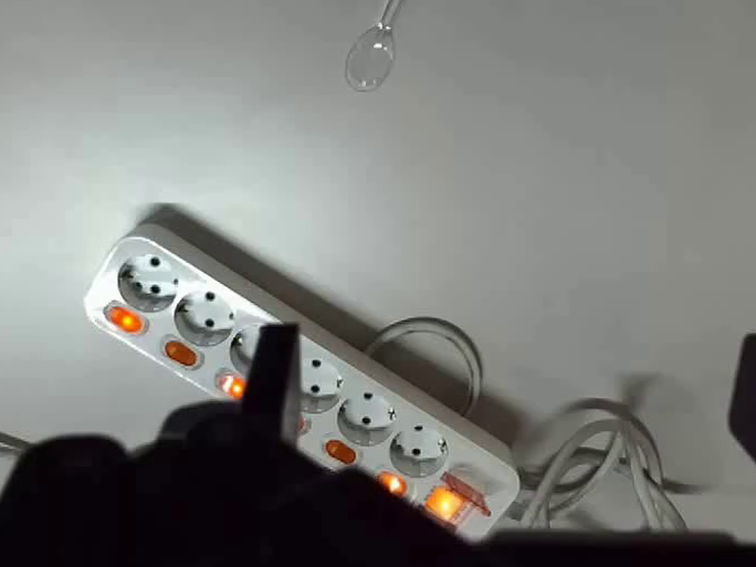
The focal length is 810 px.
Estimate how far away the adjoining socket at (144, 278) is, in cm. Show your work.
Real size ≈ 3.9 cm
Endpoints: (129, 260), (167, 306)
Apparent size = √((167 - 129)² + (306 - 260)²) = 60 px
Distance = focal length · real size / apparent size = 810 · 3.9 / 60 = 52.6 cm
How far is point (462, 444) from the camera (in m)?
0.54
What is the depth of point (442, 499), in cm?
55.4
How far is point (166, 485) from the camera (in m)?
0.11
